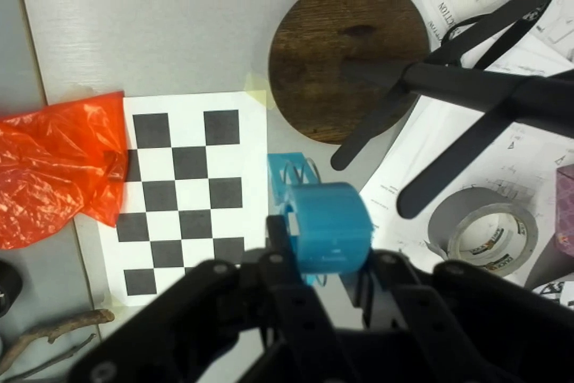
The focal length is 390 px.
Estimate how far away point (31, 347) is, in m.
0.537
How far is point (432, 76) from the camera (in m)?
0.212
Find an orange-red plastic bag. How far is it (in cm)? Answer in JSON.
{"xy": [39, 161], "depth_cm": 43.4}
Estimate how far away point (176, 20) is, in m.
0.408
